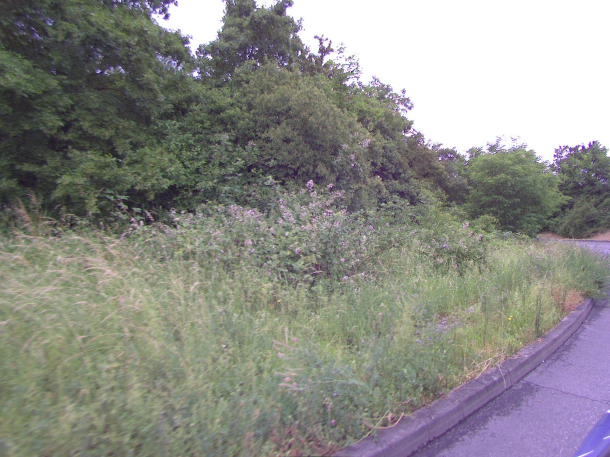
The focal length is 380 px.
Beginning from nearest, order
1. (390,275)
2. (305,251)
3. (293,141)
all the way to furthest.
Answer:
(305,251)
(390,275)
(293,141)

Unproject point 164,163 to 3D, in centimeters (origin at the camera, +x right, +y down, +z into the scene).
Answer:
(-302, -135, 822)

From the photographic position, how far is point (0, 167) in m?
7.62

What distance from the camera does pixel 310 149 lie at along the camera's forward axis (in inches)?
381

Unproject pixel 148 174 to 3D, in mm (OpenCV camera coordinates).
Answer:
(-3242, -1082, 7961)

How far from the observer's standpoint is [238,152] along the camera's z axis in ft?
29.4

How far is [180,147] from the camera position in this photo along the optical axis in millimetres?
9134

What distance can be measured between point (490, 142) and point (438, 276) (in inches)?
663

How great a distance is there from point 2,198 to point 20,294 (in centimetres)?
536

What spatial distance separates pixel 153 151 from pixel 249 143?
215 centimetres

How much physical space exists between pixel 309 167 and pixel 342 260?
339 centimetres

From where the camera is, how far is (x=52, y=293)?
433 centimetres

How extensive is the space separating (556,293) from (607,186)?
42.0 metres

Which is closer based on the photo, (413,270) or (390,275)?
(413,270)

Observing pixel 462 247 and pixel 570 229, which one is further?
pixel 570 229

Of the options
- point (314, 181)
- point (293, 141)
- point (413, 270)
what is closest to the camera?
point (413, 270)

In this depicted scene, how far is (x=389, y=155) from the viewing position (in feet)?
56.2

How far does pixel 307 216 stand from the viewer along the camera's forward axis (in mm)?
6660

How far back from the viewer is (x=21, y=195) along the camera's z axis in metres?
7.69

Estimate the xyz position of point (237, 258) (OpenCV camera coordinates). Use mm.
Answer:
(-1053, 458, 5970)

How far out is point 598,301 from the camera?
309 inches

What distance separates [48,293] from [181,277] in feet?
5.35

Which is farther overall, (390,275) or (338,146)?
(338,146)
